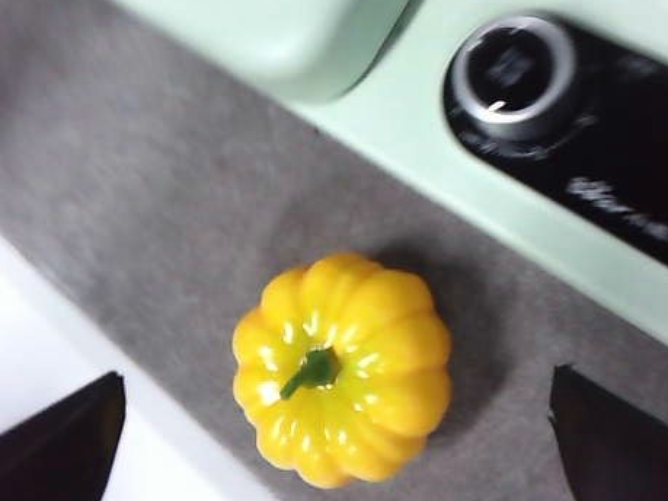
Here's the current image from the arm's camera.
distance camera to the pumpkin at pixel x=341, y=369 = 22 centimeters
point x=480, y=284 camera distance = 26 centimeters
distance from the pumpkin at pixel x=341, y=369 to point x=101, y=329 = 16 centimeters
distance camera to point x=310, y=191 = 29 centimeters
